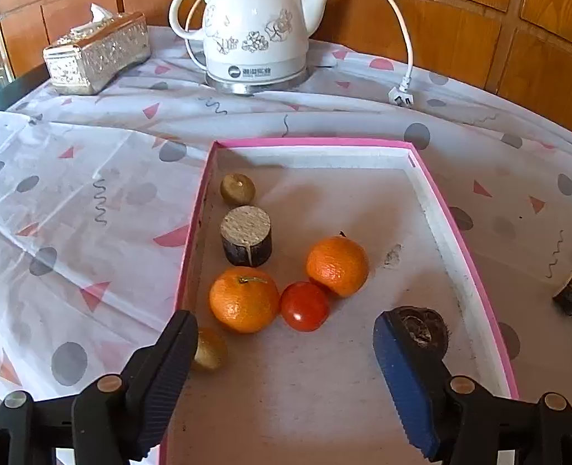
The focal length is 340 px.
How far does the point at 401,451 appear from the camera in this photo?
153mm

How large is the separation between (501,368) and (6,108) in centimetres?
81.8

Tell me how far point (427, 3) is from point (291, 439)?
0.54 meters

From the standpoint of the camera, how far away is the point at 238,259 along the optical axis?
23.1 centimetres

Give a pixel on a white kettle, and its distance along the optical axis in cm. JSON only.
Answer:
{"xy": [254, 28], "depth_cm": 36.7}

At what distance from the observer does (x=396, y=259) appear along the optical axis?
0.24 m

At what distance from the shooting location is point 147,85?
46.1cm

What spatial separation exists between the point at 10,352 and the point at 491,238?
0.41m

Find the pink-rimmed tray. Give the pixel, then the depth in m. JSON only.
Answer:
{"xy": [445, 242], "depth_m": 0.241}

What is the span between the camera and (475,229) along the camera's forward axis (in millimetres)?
273

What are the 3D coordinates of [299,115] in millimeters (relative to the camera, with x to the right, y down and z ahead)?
(15, -126, 354)

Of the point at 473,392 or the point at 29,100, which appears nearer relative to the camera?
the point at 473,392

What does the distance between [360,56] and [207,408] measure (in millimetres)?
499

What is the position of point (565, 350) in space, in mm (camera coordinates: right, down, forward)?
(221, 95, 191)

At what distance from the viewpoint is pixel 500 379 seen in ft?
0.52

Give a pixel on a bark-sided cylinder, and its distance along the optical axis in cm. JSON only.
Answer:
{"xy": [247, 236], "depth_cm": 22.4}

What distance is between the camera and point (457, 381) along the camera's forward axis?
0.07 m

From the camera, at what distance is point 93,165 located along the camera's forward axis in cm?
32.7

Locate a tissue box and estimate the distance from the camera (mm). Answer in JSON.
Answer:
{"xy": [96, 55], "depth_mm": 429}

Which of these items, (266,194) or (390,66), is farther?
(390,66)

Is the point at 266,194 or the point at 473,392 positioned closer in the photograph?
the point at 473,392
